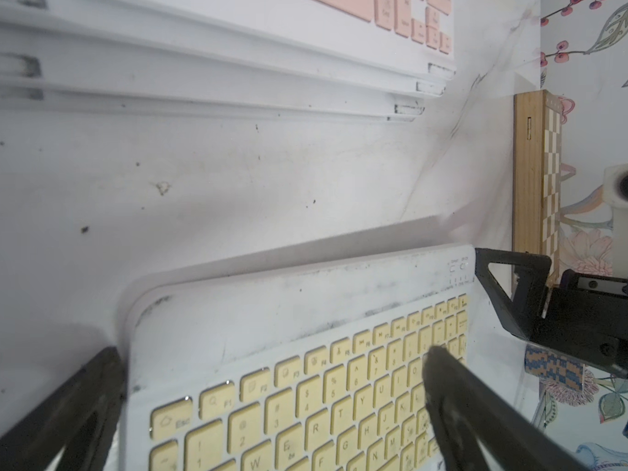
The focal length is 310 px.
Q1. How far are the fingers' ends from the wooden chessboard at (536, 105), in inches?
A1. 17.6 in

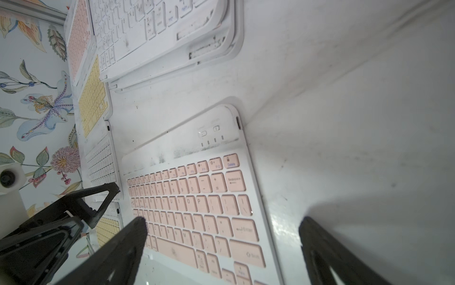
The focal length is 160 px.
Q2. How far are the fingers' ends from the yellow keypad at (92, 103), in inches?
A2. 16.2 in

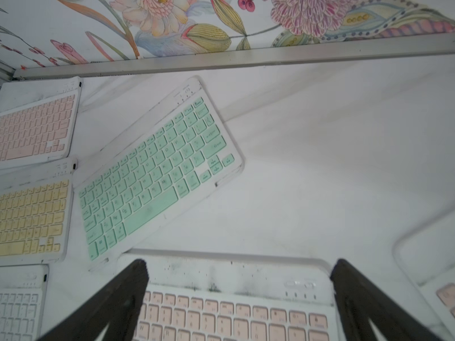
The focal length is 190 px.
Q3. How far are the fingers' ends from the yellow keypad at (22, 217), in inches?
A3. 17.0 in

